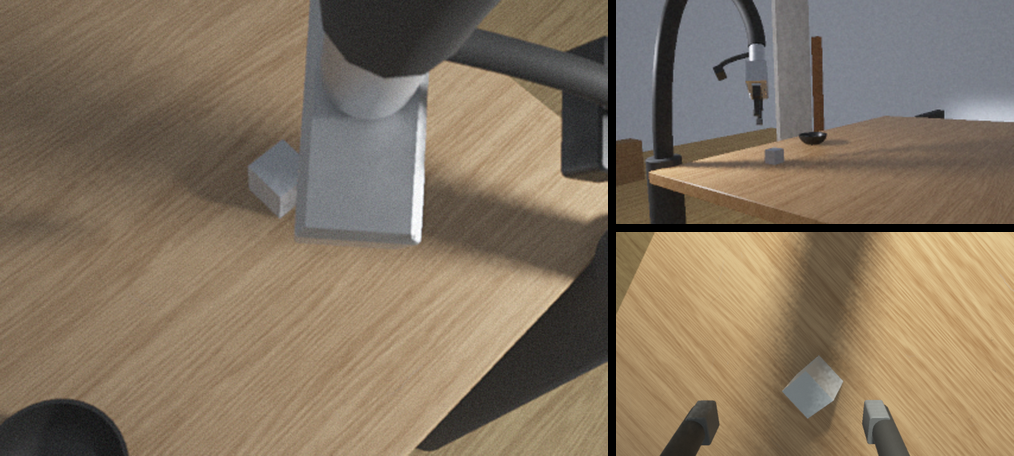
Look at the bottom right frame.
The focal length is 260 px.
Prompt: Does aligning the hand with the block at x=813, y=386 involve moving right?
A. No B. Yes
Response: B. Yes

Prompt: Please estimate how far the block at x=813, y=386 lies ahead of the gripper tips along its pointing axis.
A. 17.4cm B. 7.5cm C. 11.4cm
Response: B. 7.5cm

